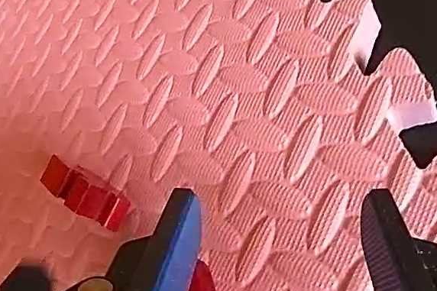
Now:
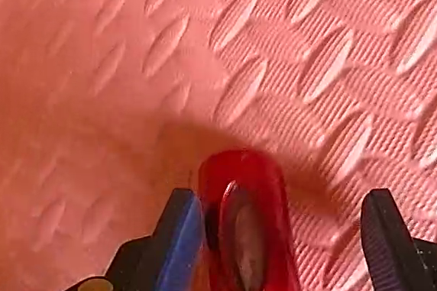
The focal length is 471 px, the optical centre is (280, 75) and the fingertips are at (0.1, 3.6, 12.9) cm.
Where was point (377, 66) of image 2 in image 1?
[275, 178]
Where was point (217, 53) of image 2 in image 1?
[156, 184]
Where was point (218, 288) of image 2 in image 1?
out of view
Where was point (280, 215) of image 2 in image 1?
out of view
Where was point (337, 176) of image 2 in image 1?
[253, 270]
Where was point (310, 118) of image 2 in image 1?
[229, 228]
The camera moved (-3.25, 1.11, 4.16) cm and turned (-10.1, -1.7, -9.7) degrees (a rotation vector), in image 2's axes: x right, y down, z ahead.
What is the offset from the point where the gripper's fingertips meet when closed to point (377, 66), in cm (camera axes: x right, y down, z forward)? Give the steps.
Match in image 1: (275, 178)
Lens distortion: small
Corrected for the turn = (275, 178) rotated by (10.1, 1.7, 9.7) degrees = (279, 93)
Disparity in x = 279 − 377 = -98 px
Pixels from centre = 279 − 280 = -1 px
Depth = (focal length × move right − pixels from centre × move ahead) / disparity = (471 × (-3.25) − (-1) × 4.16) / (-98) = (-1530.75 − (-4.16)) / (-98) = -1526.59 / (-98) = 15.6 cm
Right of the camera = (x − centre x) × depth / focal length = (377 − 280) × 15.6 / 471 = 3.2 cm
Down from the camera = (y − centre y) × depth / focal length = (66 − 75) × 15.6 / 471 = -0.3 cm
From the fingertips = (right, down, depth) − fingertips = (3.2, -0.3, 15.6) − (0.1, 3.6, 12.9) = (3.1, -3.9, 2.7) cm
Would closing now pinch that exact spot? no
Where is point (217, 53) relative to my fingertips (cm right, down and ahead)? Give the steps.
Match in image 1: (156, 184)
Lens distortion: too large to triangulate
Depth by eye ≈ 17.9 cm
Right of the camera = (x − centre x) × depth / focal length = (217 − 280) × 17.9 / 471 = -2.4 cm
Down from the camera = (y − centre y) × depth / focal length = (53 − 75) × 17.9 / 471 = -0.8 cm
From the fingertips = (right, down, depth) − fingertips = (-2.4, -0.8, 17.9) − (0.1, 3.6, 12.9) = (-2.5, -4.4, 5.0) cm
Would closing now pinch that exact spot? no
